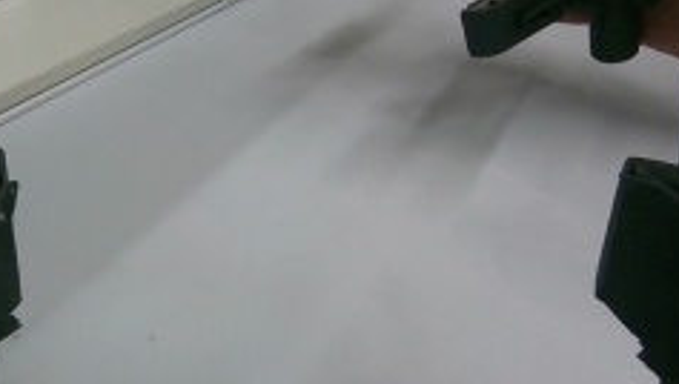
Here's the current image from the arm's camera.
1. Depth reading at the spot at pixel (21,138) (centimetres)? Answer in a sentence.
The spot at pixel (21,138) has a depth from the camera of 23.9 cm.
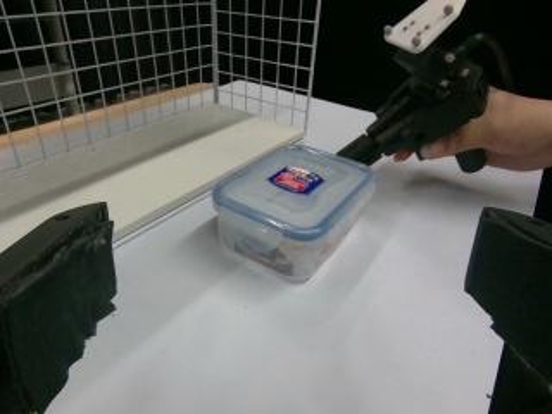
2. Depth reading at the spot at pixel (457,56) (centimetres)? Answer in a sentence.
The spot at pixel (457,56) has a depth from the camera of 28.3 cm.
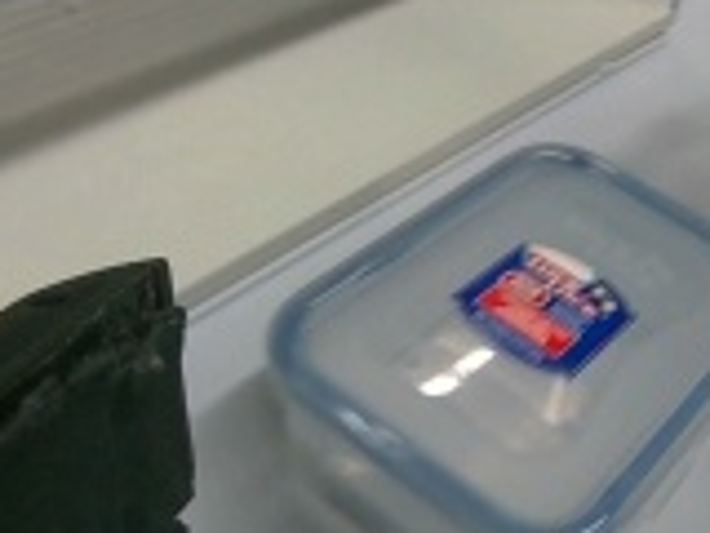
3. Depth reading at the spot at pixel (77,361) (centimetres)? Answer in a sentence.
The spot at pixel (77,361) has a depth from the camera of 8.1 cm.
